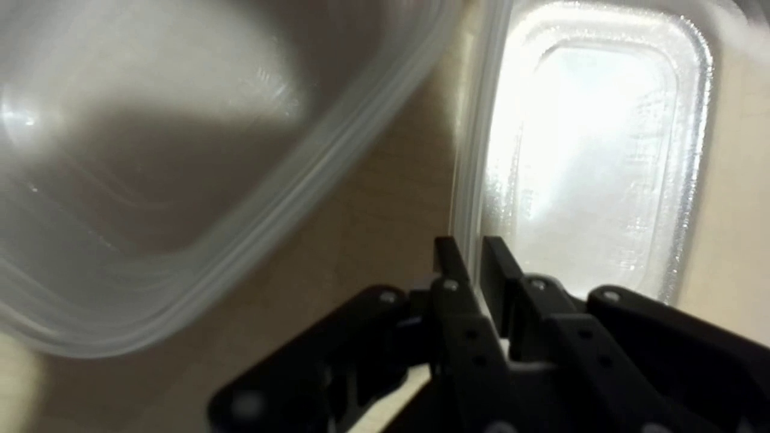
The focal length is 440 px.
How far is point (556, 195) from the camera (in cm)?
22.8
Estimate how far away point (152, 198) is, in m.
0.211
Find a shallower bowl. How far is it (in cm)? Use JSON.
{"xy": [596, 180], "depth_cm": 22.8}
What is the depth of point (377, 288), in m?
0.122
